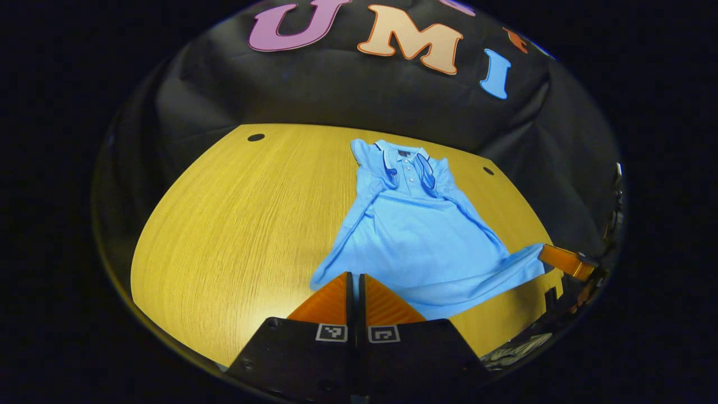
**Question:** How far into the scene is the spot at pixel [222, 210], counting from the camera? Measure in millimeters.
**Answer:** 244

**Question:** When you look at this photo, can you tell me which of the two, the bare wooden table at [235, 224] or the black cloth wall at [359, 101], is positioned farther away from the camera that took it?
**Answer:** black cloth wall

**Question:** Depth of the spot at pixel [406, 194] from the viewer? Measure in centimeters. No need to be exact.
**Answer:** 34

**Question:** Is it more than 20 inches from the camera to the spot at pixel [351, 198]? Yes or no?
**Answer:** no

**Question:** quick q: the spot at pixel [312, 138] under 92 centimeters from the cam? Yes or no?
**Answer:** yes

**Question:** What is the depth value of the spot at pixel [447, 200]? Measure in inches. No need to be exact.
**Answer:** 13

